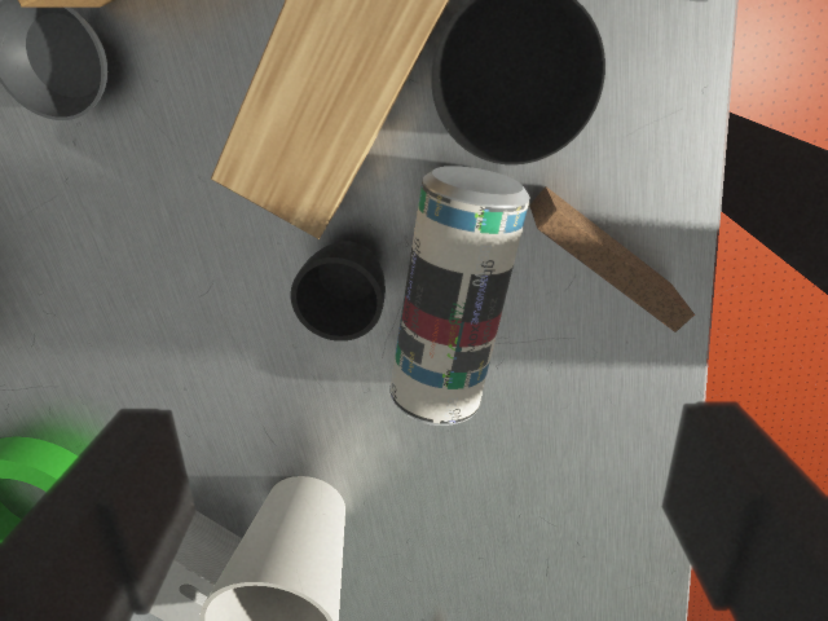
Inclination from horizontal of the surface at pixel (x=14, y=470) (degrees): 0
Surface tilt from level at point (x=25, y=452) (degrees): 90
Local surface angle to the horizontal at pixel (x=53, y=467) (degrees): 89
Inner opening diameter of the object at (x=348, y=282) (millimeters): 43
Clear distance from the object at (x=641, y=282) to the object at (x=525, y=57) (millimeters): 27
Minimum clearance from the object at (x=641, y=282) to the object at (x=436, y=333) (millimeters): 5
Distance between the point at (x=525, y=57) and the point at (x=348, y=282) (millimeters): 152
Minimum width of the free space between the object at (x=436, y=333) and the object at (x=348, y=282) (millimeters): 10
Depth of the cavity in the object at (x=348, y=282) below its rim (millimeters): 34
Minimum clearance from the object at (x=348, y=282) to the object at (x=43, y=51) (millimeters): 127
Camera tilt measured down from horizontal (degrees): 63
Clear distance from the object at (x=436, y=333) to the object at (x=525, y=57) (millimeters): 14
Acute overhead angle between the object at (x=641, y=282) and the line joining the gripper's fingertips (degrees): 37
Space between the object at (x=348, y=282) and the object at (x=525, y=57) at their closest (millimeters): 79
